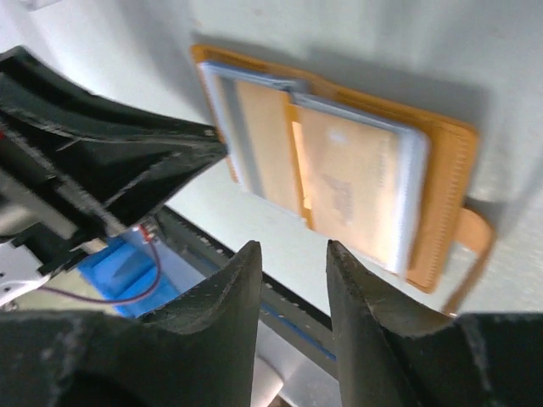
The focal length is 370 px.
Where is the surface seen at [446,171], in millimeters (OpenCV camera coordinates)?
(68, -12, 137)

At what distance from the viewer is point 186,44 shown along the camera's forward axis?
0.214 meters

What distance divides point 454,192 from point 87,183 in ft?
0.605

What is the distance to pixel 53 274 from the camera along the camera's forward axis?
491mm

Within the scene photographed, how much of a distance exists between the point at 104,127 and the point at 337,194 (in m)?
0.127

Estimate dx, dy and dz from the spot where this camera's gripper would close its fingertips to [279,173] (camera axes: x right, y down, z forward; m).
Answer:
(-0.004, -0.035, 0.062)

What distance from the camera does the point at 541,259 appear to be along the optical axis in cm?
13.6

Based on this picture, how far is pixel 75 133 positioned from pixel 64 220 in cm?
5.0

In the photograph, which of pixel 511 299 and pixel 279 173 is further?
pixel 279 173

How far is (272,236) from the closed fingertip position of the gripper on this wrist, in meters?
0.149

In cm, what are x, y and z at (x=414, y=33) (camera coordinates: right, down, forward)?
(4.7, -5.6, 11.8)

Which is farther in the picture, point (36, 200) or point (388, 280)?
point (388, 280)

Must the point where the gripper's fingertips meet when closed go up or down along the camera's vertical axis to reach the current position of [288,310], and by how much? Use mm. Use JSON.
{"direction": "down", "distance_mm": 95}

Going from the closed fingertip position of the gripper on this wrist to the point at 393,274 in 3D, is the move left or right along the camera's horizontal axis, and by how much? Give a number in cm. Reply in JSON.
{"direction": "right", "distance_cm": 5.7}

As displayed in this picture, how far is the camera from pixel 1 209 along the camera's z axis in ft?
0.661

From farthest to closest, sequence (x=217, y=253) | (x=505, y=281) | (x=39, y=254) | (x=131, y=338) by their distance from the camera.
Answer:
(x=39, y=254) → (x=217, y=253) → (x=505, y=281) → (x=131, y=338)

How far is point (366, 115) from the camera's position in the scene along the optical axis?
5.57 inches

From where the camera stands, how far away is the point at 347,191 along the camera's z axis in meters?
0.175

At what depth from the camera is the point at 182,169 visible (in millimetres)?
233

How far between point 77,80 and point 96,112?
213mm

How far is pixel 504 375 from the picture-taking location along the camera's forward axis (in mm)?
30

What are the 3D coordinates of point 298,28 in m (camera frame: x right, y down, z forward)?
(0.011, -0.072, 0.150)

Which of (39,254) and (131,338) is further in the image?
(39,254)

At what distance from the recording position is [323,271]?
274 mm

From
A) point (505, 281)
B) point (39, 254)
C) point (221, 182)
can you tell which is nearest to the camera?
point (505, 281)

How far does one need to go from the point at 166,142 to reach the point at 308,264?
5.57 inches
